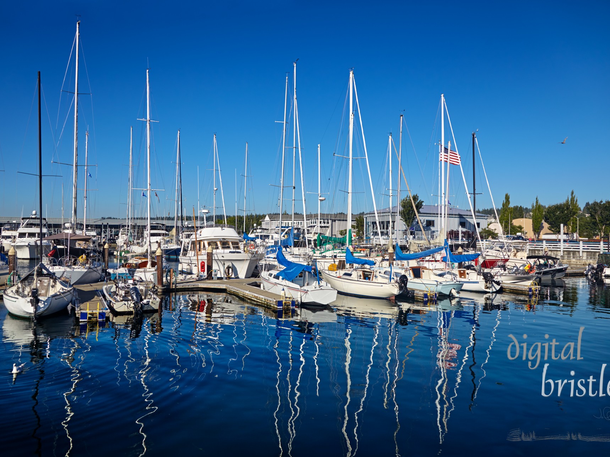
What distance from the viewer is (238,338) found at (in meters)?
21.5

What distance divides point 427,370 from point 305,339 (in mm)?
6648

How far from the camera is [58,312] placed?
25346mm

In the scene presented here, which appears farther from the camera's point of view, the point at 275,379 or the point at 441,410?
the point at 275,379

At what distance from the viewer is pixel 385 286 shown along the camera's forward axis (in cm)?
3340

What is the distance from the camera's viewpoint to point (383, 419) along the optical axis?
1252 cm

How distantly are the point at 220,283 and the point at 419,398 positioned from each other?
2563cm

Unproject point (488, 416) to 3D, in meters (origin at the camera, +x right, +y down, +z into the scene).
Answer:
(5.19, 5.31, 12.89)

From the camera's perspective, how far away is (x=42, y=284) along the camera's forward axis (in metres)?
25.6

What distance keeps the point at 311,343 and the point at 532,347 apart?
10203 mm

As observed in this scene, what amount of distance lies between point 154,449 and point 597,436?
1108 cm

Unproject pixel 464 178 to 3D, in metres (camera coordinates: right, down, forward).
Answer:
(19.13, -6.00, 54.91)

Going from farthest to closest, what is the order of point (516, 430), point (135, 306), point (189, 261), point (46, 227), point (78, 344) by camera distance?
point (46, 227)
point (189, 261)
point (135, 306)
point (78, 344)
point (516, 430)

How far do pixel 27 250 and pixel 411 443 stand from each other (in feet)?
236

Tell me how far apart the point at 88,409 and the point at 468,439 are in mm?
10146

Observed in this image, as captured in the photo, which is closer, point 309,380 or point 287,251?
point 309,380

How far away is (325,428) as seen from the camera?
11.9 m

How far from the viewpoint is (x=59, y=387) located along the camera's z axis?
13912 millimetres

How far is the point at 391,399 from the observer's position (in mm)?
13962

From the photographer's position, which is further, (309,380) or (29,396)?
(309,380)

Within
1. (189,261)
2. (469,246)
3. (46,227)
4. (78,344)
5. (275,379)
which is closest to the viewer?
(275,379)

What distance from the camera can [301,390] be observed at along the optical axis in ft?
47.9

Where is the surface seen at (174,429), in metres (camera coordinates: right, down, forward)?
(-3.33, 5.15, 11.46)
